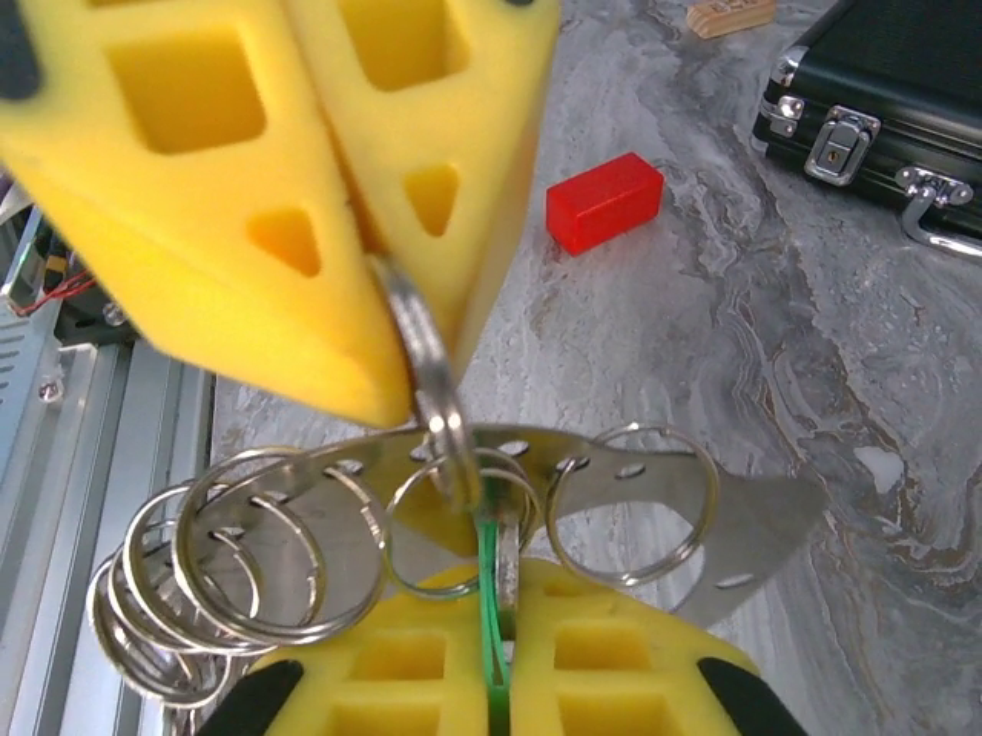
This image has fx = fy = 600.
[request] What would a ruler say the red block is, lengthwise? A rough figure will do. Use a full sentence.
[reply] The longest visible dimension of the red block is 70 mm.
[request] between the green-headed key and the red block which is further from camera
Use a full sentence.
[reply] Ranking the green-headed key and the red block by depth, the farther comes out as the red block.
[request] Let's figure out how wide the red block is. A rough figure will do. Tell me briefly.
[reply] The estimated width of the red block is 38 mm.
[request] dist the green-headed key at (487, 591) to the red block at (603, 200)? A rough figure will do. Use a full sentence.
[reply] A straight line from the green-headed key to the red block would be 280 mm long.
